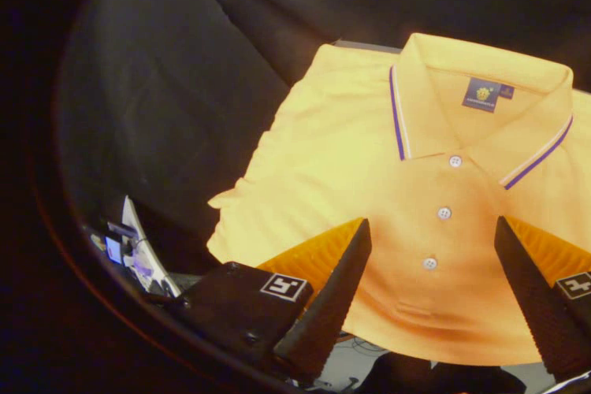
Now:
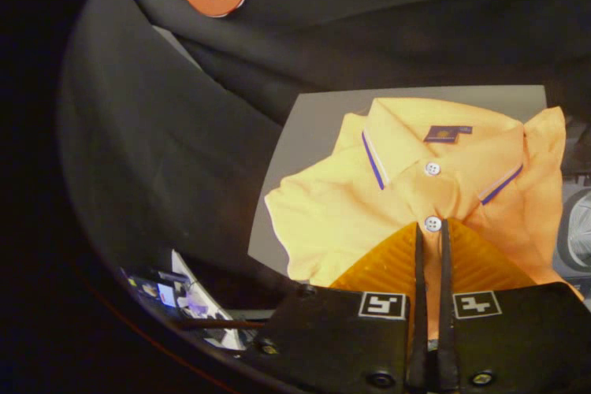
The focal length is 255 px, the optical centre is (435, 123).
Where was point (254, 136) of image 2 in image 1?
[247, 82]
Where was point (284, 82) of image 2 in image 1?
[298, 28]
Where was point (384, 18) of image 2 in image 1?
out of view
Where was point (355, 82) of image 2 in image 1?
[379, 49]
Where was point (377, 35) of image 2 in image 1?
[428, 2]
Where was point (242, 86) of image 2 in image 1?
[253, 25]
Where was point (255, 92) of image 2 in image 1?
[265, 35]
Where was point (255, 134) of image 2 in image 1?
[249, 80]
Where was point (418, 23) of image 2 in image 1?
[479, 1]
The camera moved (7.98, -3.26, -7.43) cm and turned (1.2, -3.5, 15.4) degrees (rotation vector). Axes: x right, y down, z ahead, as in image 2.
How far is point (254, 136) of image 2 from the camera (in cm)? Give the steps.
Match in image 1: (247, 82)
Lens distortion: too large to triangulate
Estimated depth ~ 83.5 cm
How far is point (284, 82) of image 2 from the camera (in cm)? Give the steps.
Match in image 1: (298, 28)
Lens distortion: too large to triangulate
Estimated depth ~ 76.9 cm
